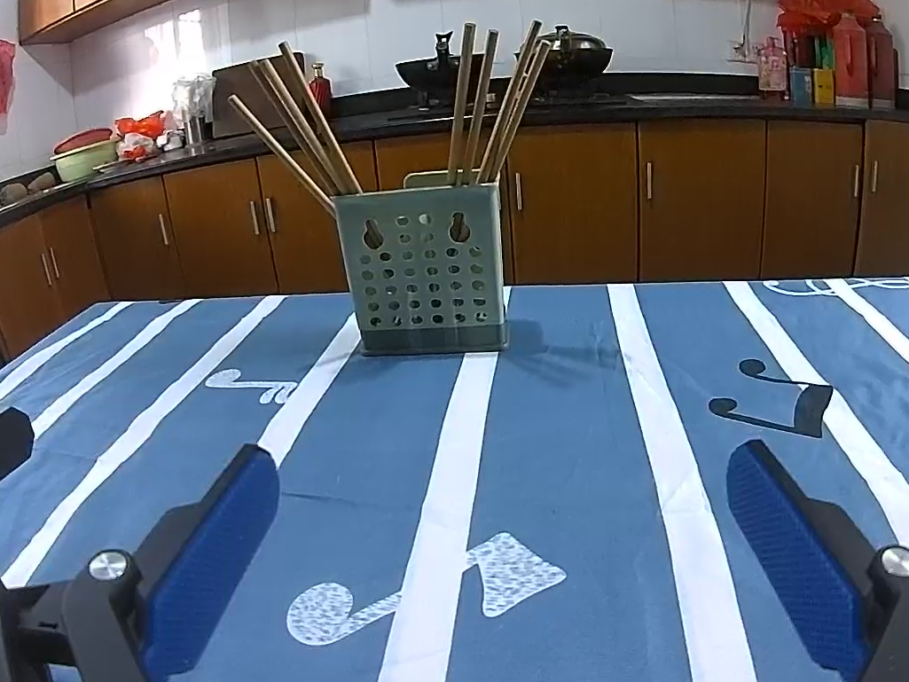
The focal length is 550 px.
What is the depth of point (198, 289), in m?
1.66
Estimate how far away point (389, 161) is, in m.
1.51
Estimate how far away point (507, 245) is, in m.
1.60
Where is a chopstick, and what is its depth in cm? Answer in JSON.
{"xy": [331, 202], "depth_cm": 41.0}
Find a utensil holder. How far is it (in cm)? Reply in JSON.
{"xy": [425, 291], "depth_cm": 44.2}
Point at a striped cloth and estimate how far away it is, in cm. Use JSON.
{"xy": [504, 631], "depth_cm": 20.9}
